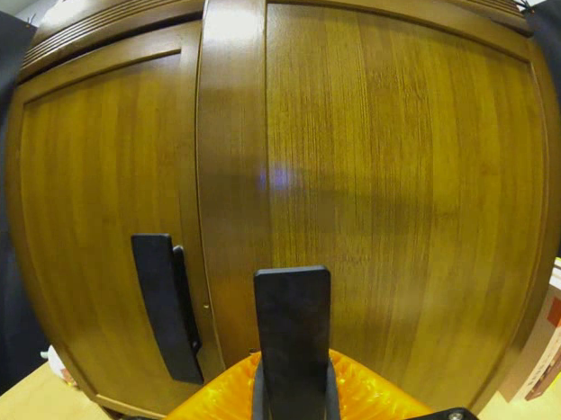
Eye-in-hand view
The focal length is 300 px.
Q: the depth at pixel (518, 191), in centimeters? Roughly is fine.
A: 17 centimeters
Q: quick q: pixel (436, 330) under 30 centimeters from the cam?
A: Yep
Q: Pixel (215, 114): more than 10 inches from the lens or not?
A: Nope
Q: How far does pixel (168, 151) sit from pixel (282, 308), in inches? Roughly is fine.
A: 5 inches
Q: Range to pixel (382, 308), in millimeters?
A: 171 millimeters
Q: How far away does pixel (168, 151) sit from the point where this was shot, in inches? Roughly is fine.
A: 7 inches
